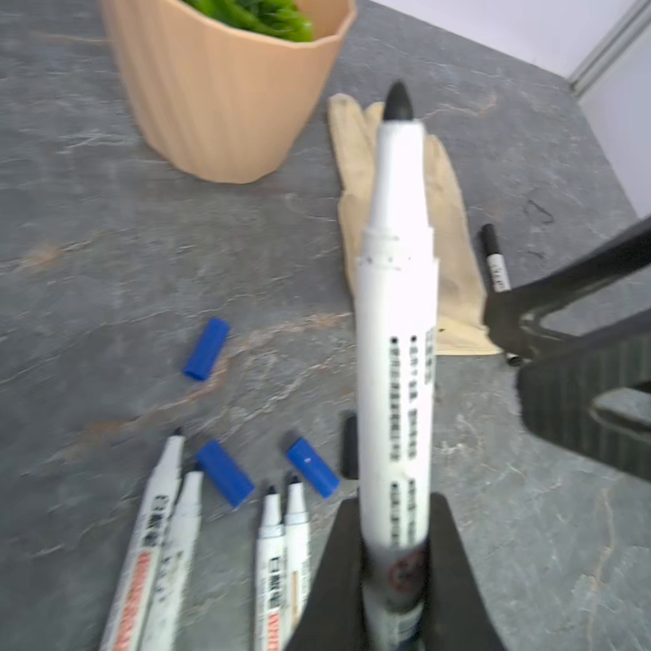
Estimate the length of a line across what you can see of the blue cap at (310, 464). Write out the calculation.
Real size ~ 3.5 cm
Endpoints: (293, 445), (334, 492)
Apparent size = sqrt((334 - 293)**2 + (492 - 445)**2) = 62 px
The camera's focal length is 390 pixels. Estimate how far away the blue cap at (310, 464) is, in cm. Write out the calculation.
Distance = focal length * real size / apparent size = 390 * 3.5 / 62 = 22.0 cm
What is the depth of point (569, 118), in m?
0.613
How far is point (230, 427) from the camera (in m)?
0.224
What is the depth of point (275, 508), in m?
0.208
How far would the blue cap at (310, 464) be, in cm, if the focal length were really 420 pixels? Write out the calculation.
Distance = focal length * real size / apparent size = 420 * 3.5 / 62 = 23.7 cm
